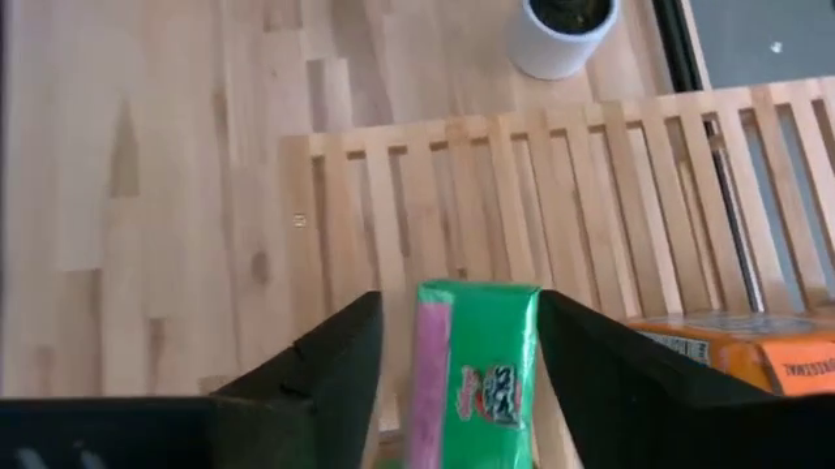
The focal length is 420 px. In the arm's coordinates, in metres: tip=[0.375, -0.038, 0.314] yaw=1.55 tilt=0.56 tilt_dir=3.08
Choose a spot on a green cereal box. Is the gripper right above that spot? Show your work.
Green cereal box: at (476, 371)
Where the gripper would land: (454, 309)
Gap right in the picture ~ 0.006 m
Gap up in the picture ~ -0.020 m
Picture right, in the arm's axes = (cos(yaw), sin(yaw)) = (cos(1.55), sin(1.55)) = (0.021, 1.000)
Picture up, in the arm's axes = (-sin(yaw), cos(yaw)) = (-1.000, 0.021)
Move = gap right * picture right + gap up * picture up = 0.006 * (0.021, 1.000) + (-0.020) * (-1.000, 0.021) = (0.020, 0.006) m
New position = tip + move = (0.375, -0.038) + (0.020, 0.006) = (0.395, -0.032) m
Distance to move = sqrt(0.020**2 + 0.006**2) = 0.021 m
Lined up (within 0.02 m)? 0.021 >= 0.02, so no
